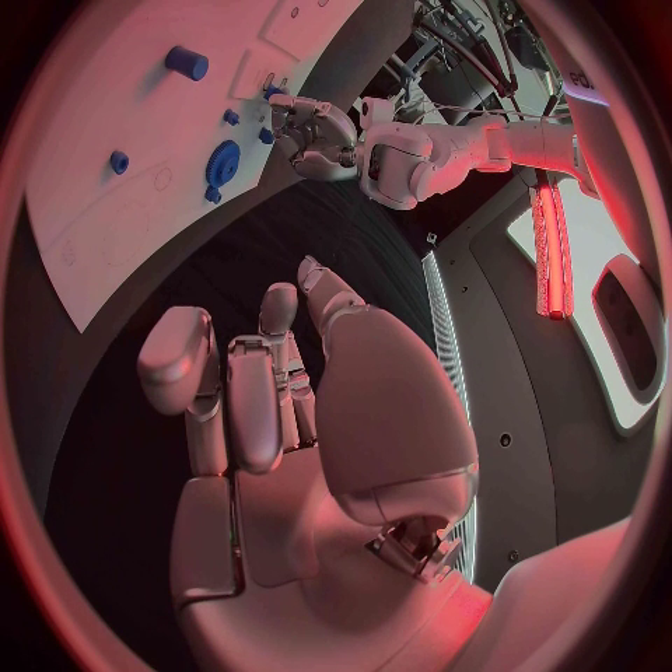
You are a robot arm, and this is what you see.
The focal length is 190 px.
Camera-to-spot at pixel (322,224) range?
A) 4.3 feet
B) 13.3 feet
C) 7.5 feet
A) 4.3 feet
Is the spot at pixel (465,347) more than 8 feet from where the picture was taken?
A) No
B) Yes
A) No
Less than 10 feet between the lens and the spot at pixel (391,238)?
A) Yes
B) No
A) Yes
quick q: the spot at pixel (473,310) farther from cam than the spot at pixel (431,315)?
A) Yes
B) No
B) No
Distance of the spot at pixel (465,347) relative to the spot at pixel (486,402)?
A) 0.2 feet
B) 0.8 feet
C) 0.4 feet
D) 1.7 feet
D) 1.7 feet
